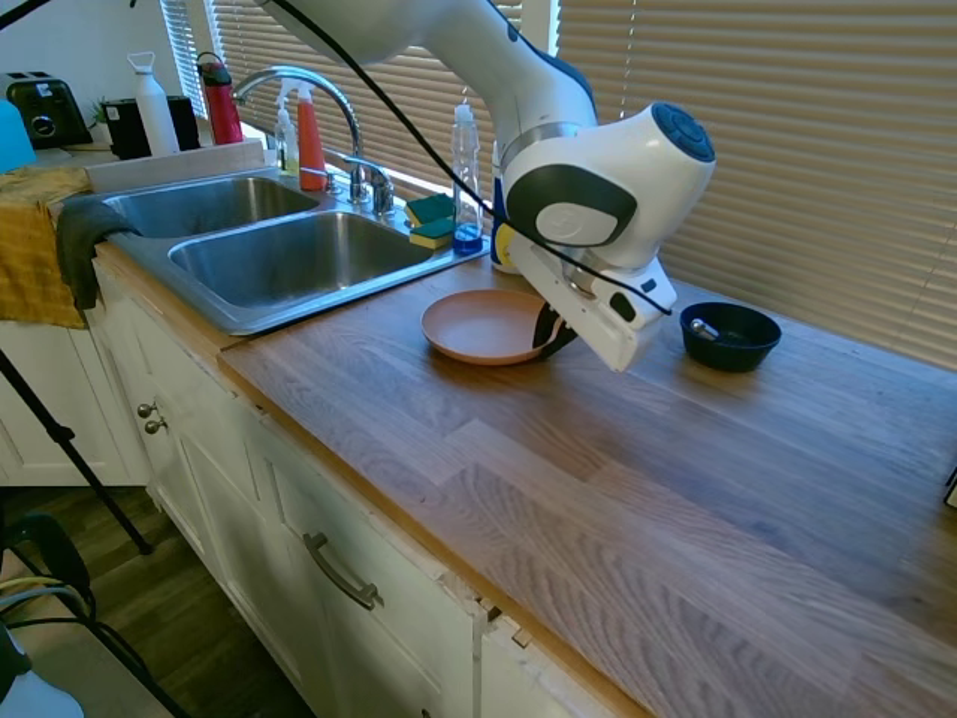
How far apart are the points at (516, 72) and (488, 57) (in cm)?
3.2
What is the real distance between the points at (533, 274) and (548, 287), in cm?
2.5
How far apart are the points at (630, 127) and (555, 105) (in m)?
0.070
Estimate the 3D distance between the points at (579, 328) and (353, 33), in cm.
39.5
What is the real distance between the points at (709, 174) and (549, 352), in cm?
29.6
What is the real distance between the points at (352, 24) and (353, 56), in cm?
2.5
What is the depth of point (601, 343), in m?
0.638
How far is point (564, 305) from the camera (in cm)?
65.8
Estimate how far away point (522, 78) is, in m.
0.514
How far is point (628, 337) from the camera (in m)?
0.599
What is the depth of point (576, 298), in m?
0.639
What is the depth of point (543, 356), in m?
0.737
